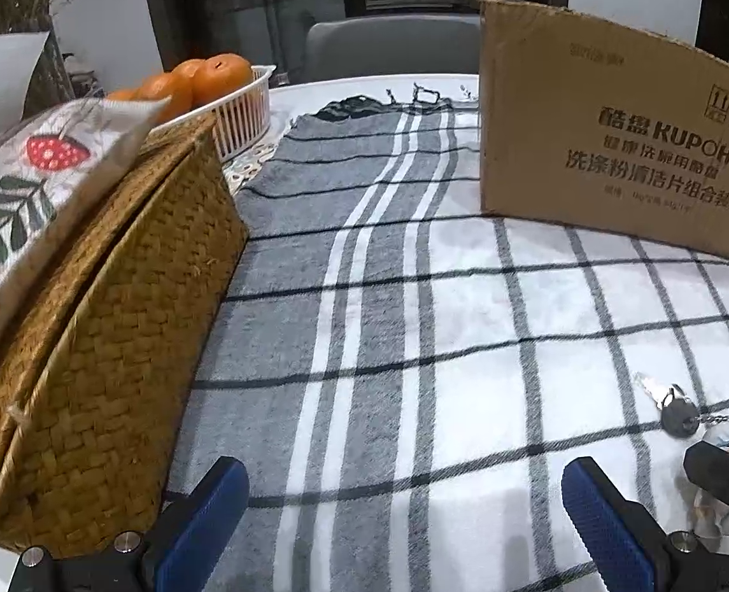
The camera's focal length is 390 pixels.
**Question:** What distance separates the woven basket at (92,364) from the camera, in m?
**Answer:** 0.12 m

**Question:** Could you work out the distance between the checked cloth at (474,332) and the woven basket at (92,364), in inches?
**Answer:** 7 in

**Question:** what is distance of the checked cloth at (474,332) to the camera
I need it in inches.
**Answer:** 8 in

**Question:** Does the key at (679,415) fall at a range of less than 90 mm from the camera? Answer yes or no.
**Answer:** No

